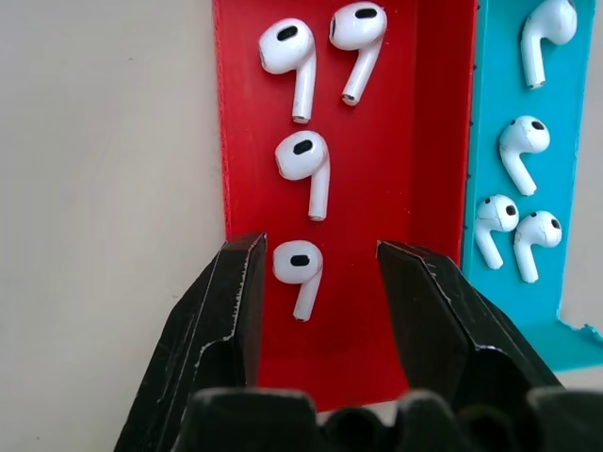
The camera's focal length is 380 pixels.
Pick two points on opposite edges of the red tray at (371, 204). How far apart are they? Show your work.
Real size ≈ 7.3 cm
Edges: (225, 204), (464, 204)
Size in the image = 464 - 225 = 239 px
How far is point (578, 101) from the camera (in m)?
0.142
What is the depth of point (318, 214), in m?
0.124
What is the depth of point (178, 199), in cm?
11.9
